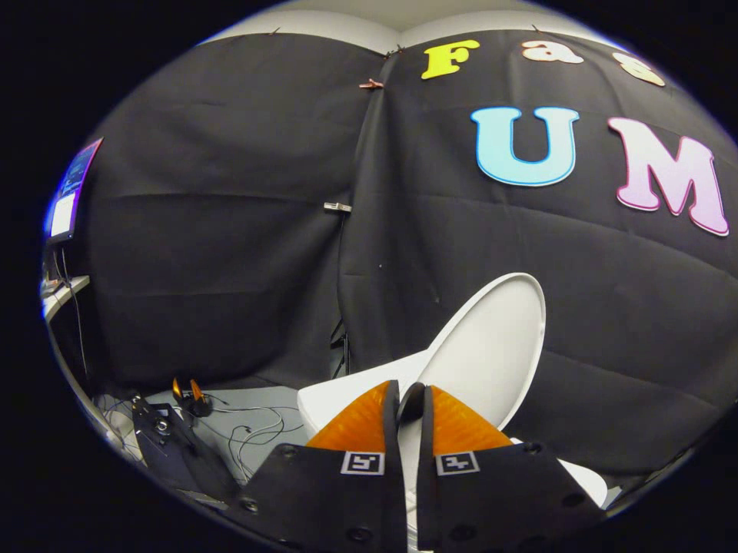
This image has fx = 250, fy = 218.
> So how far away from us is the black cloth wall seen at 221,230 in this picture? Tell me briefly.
Estimated at 74 centimeters.
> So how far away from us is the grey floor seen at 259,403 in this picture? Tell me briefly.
Estimated at 101 centimeters.
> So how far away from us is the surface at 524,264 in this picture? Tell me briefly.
Estimated at 57 centimeters.
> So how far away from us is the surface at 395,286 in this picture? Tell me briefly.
Estimated at 101 centimeters.
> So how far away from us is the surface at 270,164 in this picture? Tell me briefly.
Estimated at 75 centimeters.
